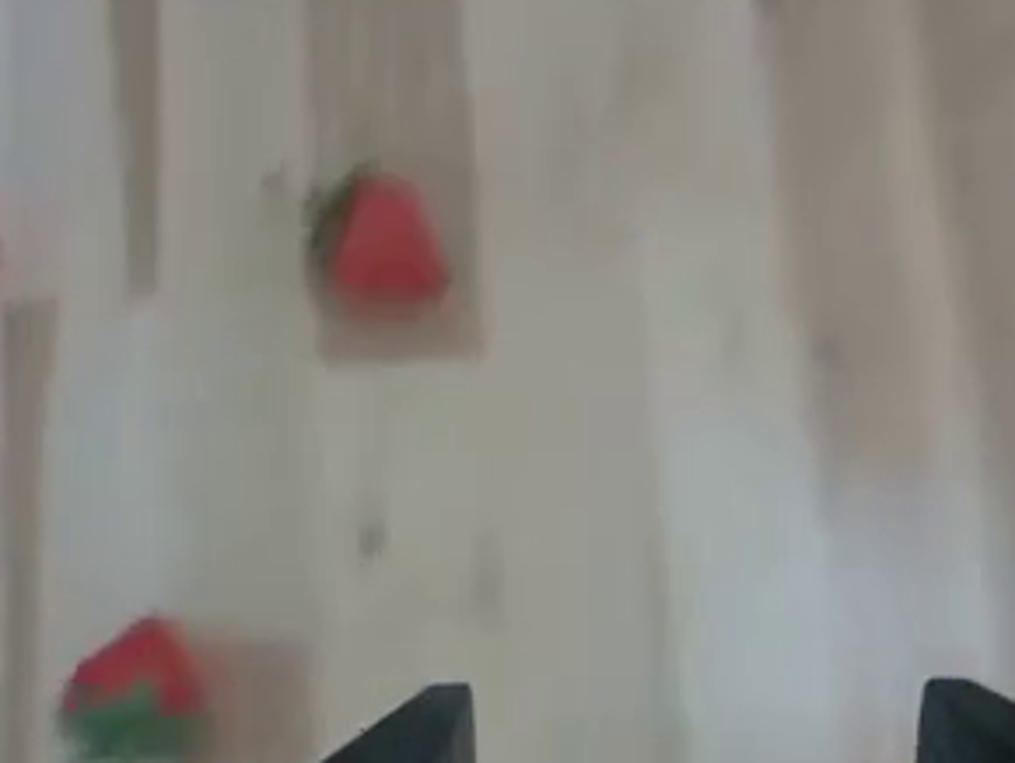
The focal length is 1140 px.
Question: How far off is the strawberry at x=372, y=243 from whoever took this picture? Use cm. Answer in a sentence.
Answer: The distance between the lens and the strawberry at x=372, y=243 is 30 centimetres.

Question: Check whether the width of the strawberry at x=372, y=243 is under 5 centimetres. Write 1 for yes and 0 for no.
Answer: 1

